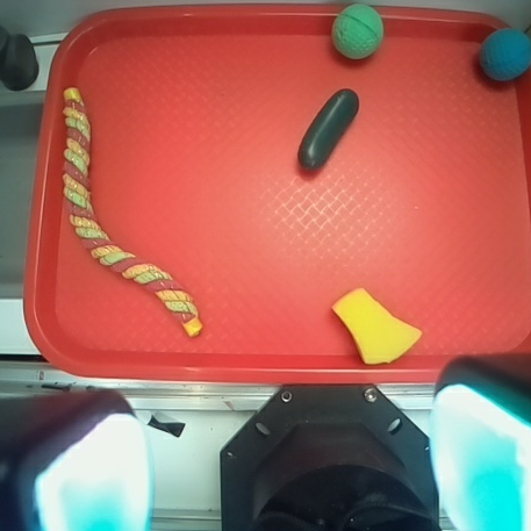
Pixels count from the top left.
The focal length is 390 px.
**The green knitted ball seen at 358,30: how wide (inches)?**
1.5in

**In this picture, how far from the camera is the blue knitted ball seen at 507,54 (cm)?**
27.9cm

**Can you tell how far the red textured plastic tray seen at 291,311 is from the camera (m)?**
0.286m

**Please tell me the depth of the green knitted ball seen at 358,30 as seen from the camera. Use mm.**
282mm

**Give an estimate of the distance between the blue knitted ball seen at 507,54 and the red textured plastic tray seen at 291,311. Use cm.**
25.6cm

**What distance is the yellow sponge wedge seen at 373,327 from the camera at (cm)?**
25.8cm

